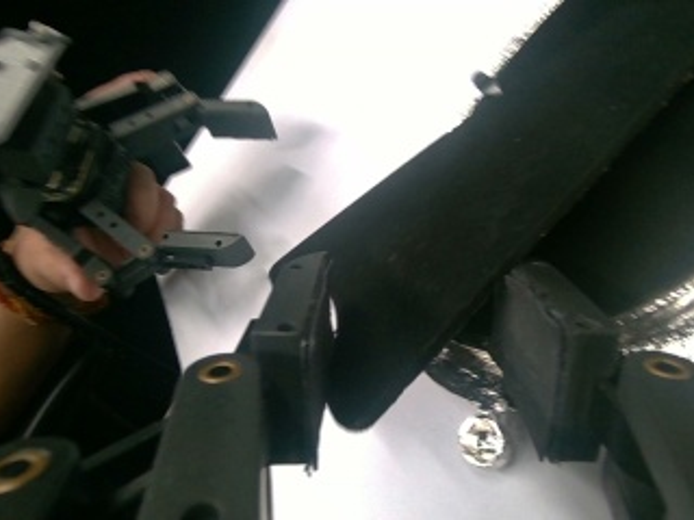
distance from camera to point x=636, y=269:
9.2 cm.
distance from camera to point x=287, y=449:
7.4 cm.
distance from camera to point x=597, y=492:
9.3 cm.
distance from camera to point x=413, y=100:
22.1 cm.
distance from camera to point x=291, y=154:
30.1 cm.
